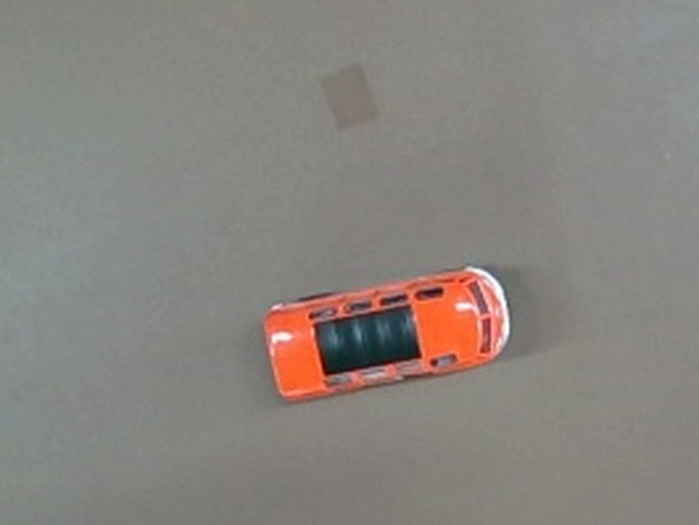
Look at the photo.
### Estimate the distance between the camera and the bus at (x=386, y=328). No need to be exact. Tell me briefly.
508 millimetres or so.

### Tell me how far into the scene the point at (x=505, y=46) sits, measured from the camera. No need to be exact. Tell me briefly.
546 millimetres from the camera.

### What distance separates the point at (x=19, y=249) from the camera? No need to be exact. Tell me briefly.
About 597 millimetres.

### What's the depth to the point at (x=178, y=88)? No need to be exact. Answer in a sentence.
That's 578 millimetres.

